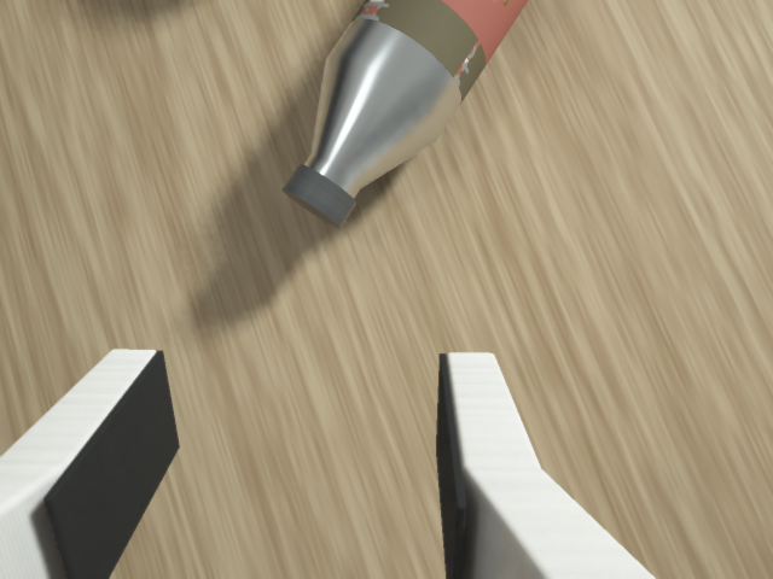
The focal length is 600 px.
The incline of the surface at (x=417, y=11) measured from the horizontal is 4°.
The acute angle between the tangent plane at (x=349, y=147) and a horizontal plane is 29°.
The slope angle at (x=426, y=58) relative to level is 31°.
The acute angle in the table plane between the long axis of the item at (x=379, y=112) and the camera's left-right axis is 57°.
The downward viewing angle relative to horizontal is 80°.
